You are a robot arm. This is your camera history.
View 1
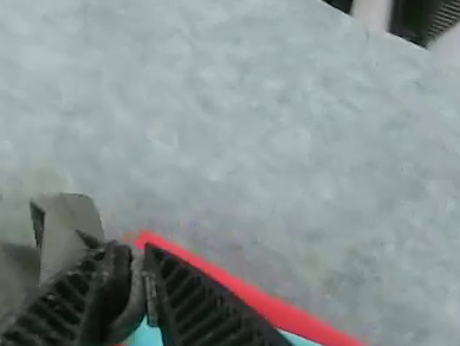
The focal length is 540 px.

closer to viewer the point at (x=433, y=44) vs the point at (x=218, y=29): point at (x=218, y=29)
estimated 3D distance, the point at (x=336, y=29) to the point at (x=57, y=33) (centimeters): 16.1
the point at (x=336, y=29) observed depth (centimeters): 32.7
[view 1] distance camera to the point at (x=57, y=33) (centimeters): 26.5
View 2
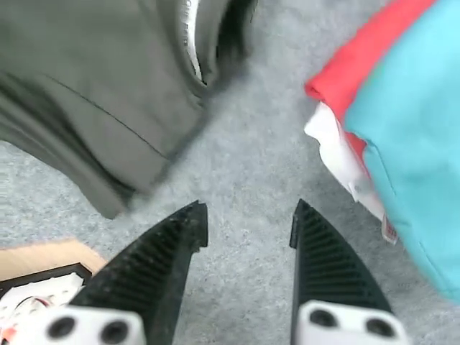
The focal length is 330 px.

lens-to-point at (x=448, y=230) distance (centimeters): 19.0
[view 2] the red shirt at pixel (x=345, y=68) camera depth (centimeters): 20.1
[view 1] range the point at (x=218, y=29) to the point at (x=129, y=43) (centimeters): 5.1
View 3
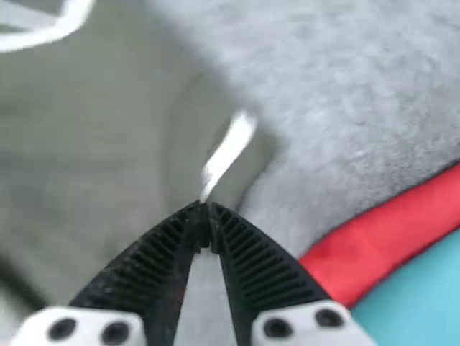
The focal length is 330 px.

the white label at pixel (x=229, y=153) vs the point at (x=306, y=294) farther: white label at pixel (x=229, y=153)
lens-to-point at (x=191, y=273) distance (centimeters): 19.4
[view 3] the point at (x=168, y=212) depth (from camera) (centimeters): 17.0
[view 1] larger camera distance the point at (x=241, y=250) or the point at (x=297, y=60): point at (x=297, y=60)
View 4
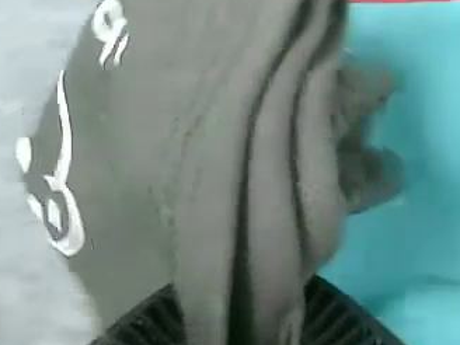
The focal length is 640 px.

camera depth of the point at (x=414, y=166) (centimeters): 21.2
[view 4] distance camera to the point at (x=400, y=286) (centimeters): 20.6
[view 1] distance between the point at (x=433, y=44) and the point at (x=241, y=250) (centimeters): 91.3
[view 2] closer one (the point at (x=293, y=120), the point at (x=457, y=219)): point at (x=457, y=219)
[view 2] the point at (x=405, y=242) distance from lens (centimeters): 19.7
